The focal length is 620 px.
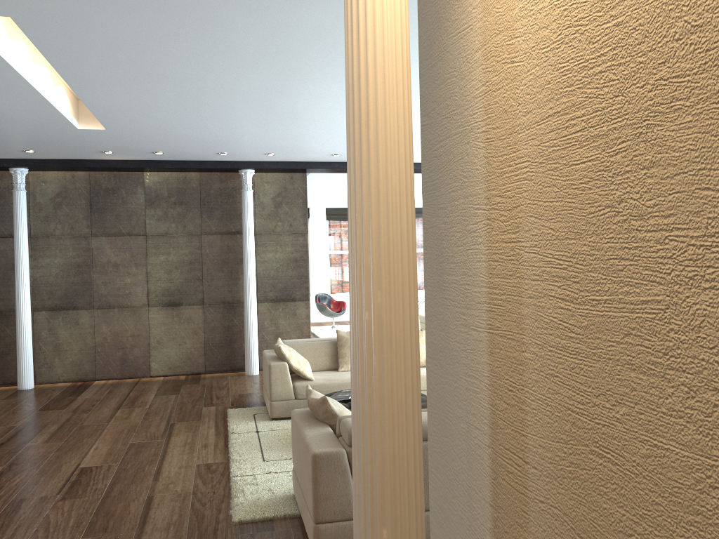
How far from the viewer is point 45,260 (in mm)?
8470

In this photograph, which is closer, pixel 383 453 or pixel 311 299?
pixel 383 453

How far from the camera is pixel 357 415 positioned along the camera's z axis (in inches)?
58.6

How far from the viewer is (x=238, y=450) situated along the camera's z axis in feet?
17.0

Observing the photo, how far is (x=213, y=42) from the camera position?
13.1 ft

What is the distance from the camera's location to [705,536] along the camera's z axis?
2.88 ft

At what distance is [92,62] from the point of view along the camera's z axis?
4.32 metres

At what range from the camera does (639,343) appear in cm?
100

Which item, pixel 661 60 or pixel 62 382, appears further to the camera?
pixel 62 382

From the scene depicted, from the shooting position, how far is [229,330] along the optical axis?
29.6ft

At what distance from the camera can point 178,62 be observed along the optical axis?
14.4ft

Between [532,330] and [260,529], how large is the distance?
9.44 feet

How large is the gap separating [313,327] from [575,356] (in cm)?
1380

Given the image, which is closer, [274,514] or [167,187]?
[274,514]

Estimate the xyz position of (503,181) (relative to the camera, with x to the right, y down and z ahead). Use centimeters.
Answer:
(34, -21, 147)

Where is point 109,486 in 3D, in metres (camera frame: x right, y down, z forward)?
(-1.79, 1.56, 4.47)

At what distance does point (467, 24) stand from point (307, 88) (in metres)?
3.62

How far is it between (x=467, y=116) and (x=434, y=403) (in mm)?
902

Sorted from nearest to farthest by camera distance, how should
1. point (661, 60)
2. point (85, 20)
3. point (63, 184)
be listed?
point (661, 60) → point (85, 20) → point (63, 184)

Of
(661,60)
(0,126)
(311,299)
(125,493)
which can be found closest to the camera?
(661,60)

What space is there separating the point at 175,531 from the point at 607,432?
325cm

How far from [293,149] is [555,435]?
6909mm

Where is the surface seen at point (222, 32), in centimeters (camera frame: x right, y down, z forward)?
(-84, -146, 383)
